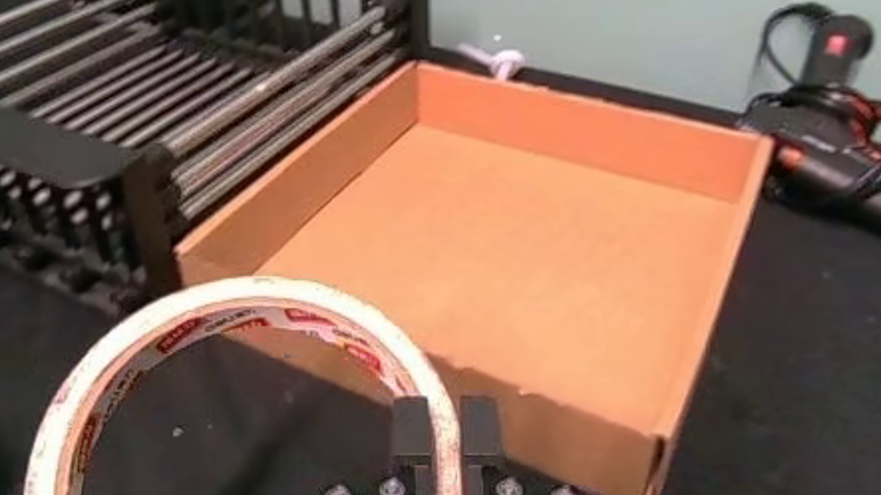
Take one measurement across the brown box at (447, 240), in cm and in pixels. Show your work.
True size ≈ 19.9 cm
Endpoints: (261, 180), (711, 327)
Size in the image = sqrt((711 - 261)^2 + (327 - 180)^2) = 473 px
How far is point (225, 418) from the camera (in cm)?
29.3
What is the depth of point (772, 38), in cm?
45.2
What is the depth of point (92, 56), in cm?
50.7
